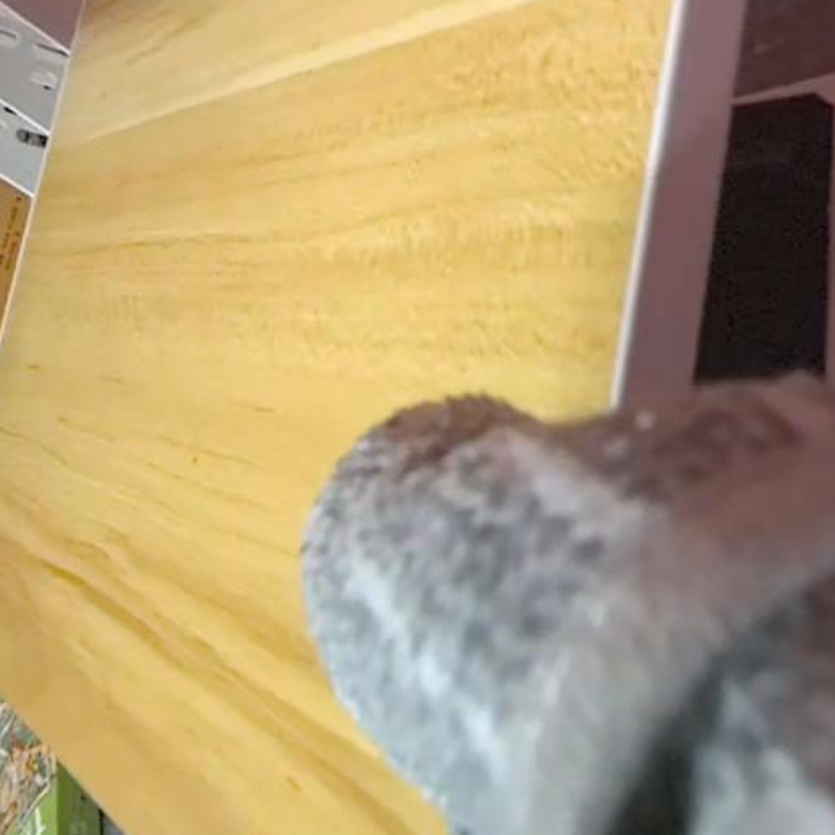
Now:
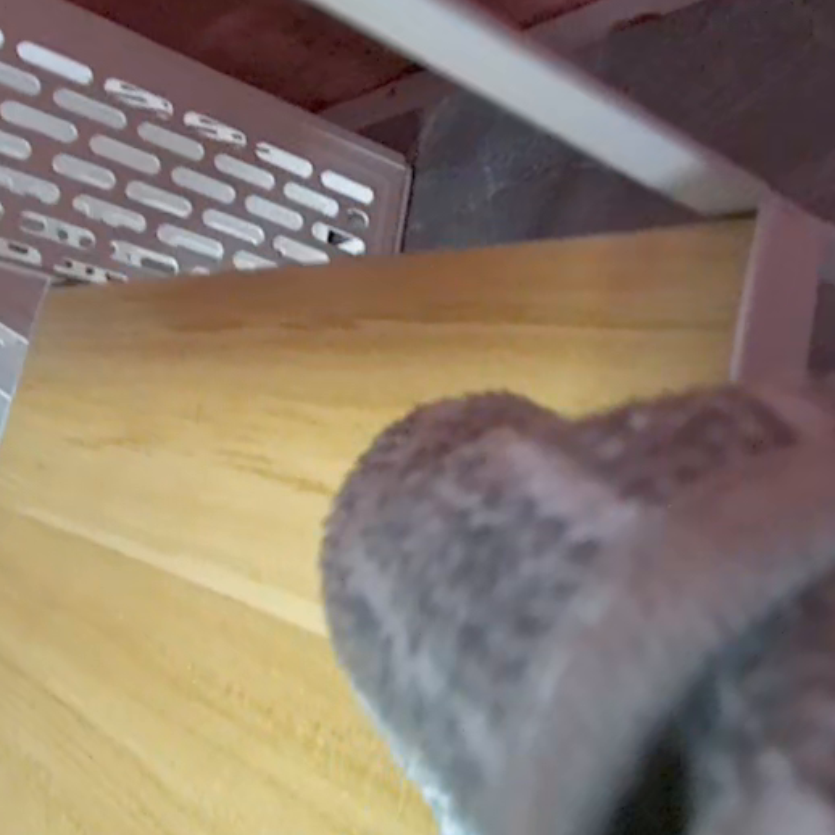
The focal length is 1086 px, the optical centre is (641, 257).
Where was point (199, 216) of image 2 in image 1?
out of view
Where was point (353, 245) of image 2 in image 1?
out of view
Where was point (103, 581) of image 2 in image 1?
[172, 139]
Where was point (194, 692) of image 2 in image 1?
[265, 160]
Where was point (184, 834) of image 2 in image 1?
[265, 260]
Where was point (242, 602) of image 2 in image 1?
[304, 73]
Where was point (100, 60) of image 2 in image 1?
out of view
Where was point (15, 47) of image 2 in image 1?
out of view
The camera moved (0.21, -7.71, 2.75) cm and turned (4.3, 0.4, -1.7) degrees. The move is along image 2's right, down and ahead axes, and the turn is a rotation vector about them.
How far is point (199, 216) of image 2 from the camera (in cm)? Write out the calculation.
Match in image 1: out of view, so can't triangulate
Depth by eye ≈ 44.9 cm
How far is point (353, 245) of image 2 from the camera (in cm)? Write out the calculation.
Match in image 1: out of view, so can't triangulate
Depth by eye ≈ 50.0 cm
